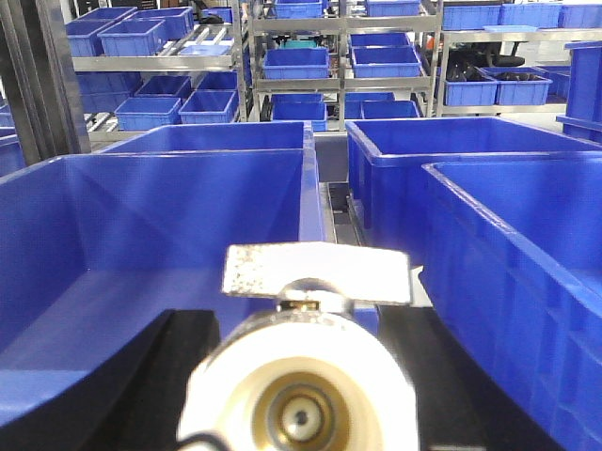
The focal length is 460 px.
Prompt: Distance of the spot at pixel (481, 382) from the lens (inches)? Digits only.
Response: 3.4

Prompt: How far away from the viewer does the spot at pixel (403, 258) sit (inches)? Digits only.
Response: 4.9

Prompt: Next: depth of the spot at pixel (189, 176) minus depth of the spot at pixel (255, 320). In inches, please. Digits only.
Response: 20.3

Prompt: What distance separates the spot at pixel (179, 359) from the camera (inches)? Digits only.
Response: 3.8

Prompt: Let me know the depth of the spot at pixel (383, 349). In inches, please. Digits only.
Response: 3.7

Prompt: what is distance of the spot at pixel (434, 214) to the camera
In inches, please. Digits only.
Response: 21.9

Prompt: Estimate the true distance between the spot at pixel (255, 320) and the spot at pixel (383, 349). In inches, please. Digits only.
Response: 1.1

